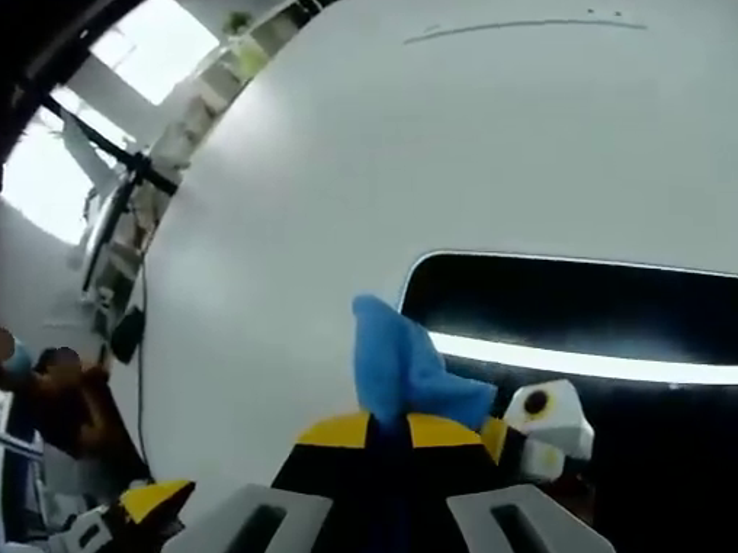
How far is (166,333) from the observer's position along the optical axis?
11.93 inches

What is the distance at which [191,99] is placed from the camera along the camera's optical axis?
3449 millimetres

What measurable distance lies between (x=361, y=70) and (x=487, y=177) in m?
0.256

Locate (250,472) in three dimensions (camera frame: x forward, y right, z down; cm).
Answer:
(16.9, -8.3, 13.6)

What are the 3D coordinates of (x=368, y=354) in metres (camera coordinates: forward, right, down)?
(0.120, 0.000, 0.031)

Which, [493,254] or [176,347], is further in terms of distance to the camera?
[176,347]

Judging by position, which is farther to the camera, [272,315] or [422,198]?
[272,315]

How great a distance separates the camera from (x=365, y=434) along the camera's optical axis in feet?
0.288

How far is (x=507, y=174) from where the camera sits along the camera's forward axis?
0.528 ft

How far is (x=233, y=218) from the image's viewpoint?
1.012 ft

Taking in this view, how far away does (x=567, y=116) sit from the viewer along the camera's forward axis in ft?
0.501

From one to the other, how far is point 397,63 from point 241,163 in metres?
0.234

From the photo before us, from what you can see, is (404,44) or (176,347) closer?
(176,347)

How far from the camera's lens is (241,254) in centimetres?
26.8

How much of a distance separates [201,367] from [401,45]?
420 mm

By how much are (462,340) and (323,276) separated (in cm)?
10.5

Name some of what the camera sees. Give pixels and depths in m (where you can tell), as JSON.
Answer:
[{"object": "blue cloth", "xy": [403, 356], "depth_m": 0.120}, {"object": "mirror", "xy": [650, 414]}]

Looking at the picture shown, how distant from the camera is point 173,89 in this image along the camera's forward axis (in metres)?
3.215
